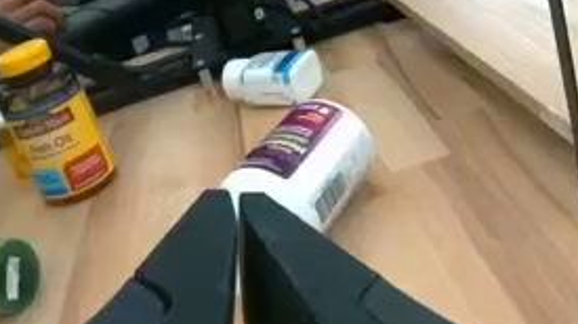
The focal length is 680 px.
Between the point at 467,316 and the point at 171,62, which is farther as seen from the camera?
the point at 171,62

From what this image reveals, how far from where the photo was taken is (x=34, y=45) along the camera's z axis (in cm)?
53.8

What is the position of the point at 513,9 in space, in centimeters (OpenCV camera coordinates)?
(16.8, -11.7, 54.4)

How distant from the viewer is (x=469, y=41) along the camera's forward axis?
1.702 ft

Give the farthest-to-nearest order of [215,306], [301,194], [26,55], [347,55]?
[347,55] → [26,55] → [301,194] → [215,306]

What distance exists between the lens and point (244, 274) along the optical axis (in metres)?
0.095

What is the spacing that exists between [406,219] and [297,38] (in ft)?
1.157

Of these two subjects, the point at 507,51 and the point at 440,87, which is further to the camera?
the point at 440,87

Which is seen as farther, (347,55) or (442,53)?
(347,55)

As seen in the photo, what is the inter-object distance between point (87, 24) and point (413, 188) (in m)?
0.615

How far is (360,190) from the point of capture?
472 millimetres

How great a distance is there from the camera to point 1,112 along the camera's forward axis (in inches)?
21.83

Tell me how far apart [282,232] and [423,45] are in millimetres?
591

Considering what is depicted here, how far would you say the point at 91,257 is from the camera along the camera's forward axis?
48.8 cm

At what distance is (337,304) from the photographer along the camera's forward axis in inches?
2.82

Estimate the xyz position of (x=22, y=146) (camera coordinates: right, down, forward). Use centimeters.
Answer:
(-22.9, -1.2, 56.0)

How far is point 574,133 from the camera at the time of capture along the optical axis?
1.246 feet

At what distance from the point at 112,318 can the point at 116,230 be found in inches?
18.24

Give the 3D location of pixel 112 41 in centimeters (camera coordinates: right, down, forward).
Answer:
(-25.1, -17.1, 93.5)

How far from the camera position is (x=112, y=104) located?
2.476ft

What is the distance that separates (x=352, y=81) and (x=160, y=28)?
0.438 meters

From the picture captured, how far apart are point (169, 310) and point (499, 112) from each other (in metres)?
0.473

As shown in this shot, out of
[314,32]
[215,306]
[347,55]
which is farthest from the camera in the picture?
[314,32]
